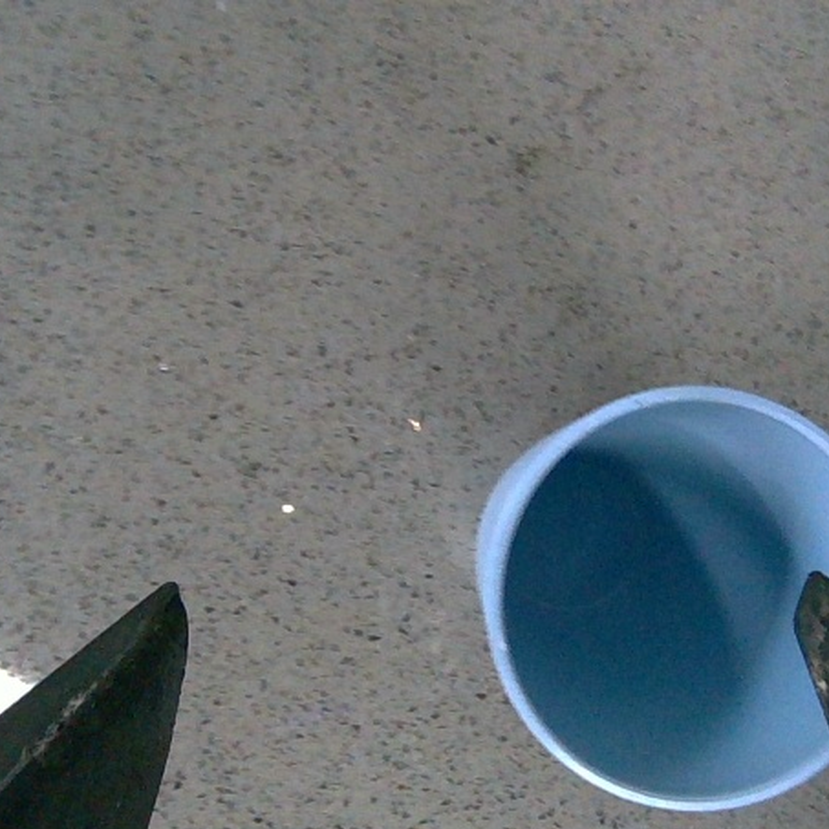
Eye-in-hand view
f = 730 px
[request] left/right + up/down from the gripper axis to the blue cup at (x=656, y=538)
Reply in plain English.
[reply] To line the gripper up with the blue cup at (x=656, y=538) in its own frame, it should move 7.0 centimeters to the right and 7.3 centimeters down.
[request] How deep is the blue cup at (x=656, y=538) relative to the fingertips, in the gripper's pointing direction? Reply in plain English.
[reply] Projected onto the approach axis, the distance from the fingertips to the blue cup at (x=656, y=538) comes to 11.1 centimeters.
